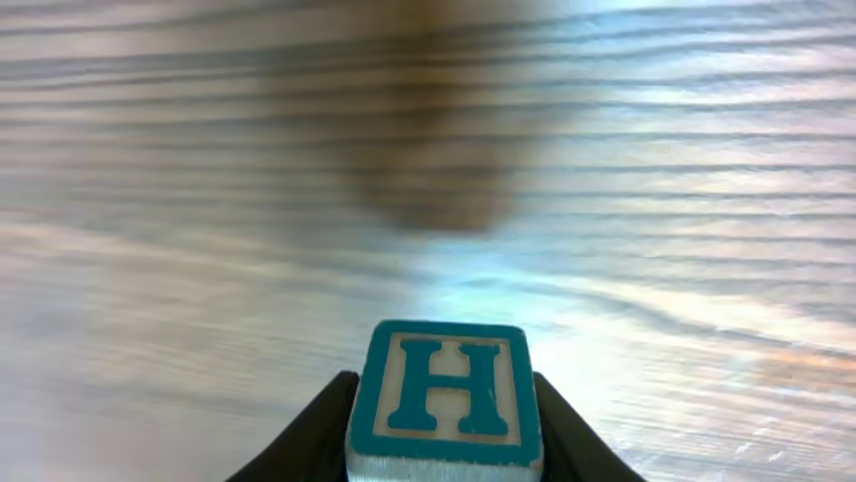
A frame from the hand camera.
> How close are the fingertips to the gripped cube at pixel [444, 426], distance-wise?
approximately 2.6 centimetres
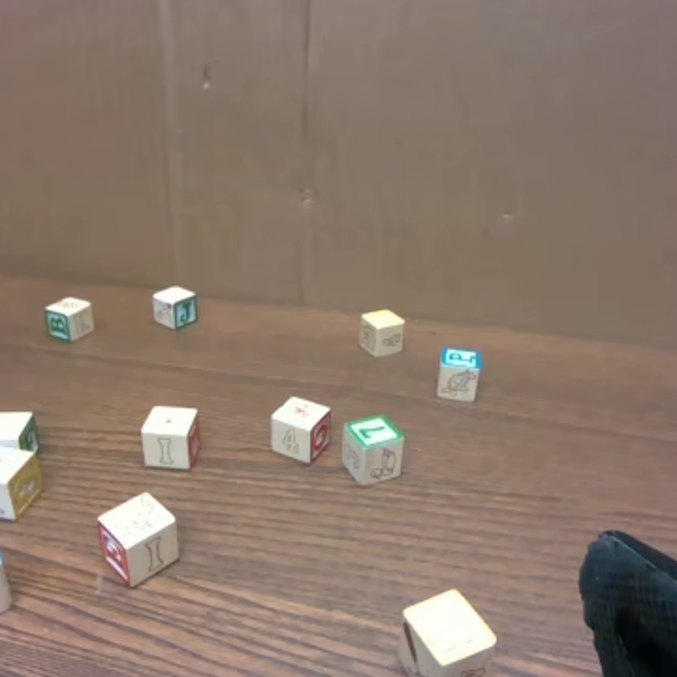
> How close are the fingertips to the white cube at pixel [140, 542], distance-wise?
approximately 23.6 centimetres
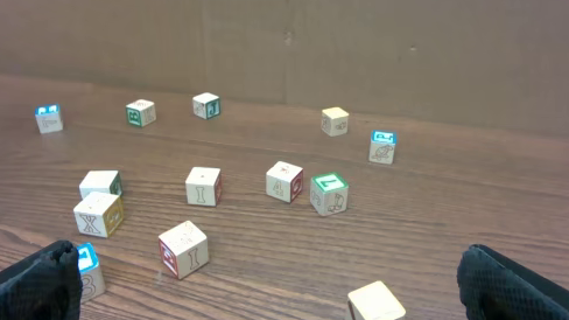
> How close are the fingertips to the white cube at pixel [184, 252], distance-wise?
approximately 23.7 centimetres
